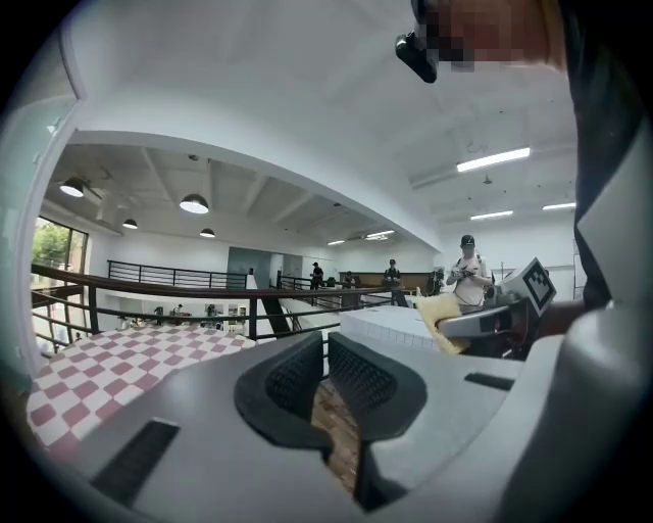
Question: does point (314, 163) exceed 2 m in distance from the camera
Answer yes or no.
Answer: no

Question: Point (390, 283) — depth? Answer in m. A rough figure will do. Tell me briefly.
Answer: I'd say 3.1 m.

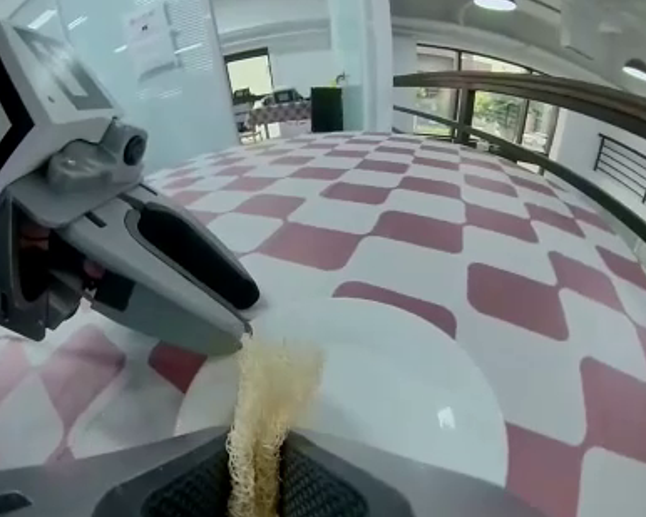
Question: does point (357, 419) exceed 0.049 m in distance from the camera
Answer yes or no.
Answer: yes

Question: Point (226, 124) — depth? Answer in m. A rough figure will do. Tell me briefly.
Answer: I'd say 1.7 m.

